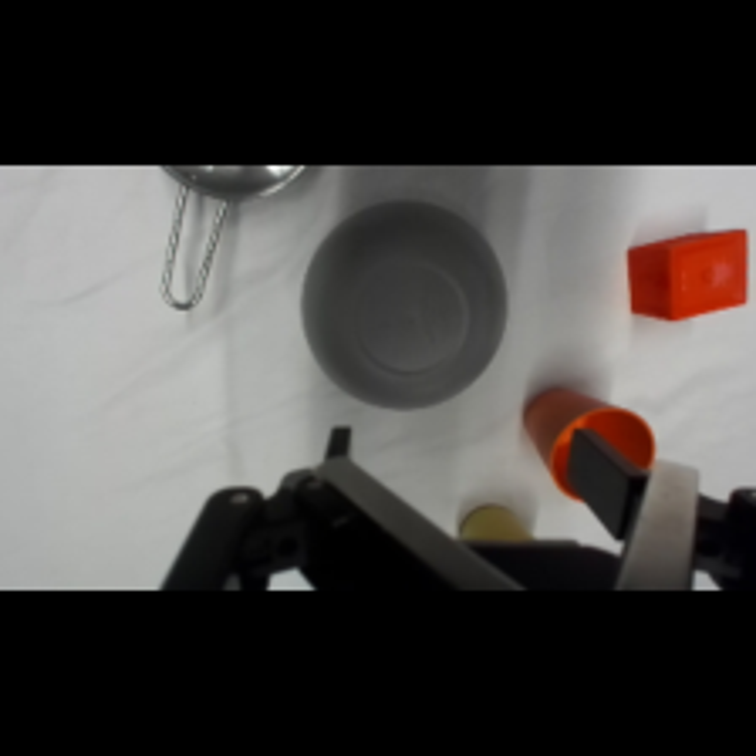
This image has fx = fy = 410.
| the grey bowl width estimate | 16.1 cm |
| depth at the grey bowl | 30.1 cm |
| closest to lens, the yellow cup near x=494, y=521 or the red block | the red block |
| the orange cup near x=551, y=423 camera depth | 33.4 cm |
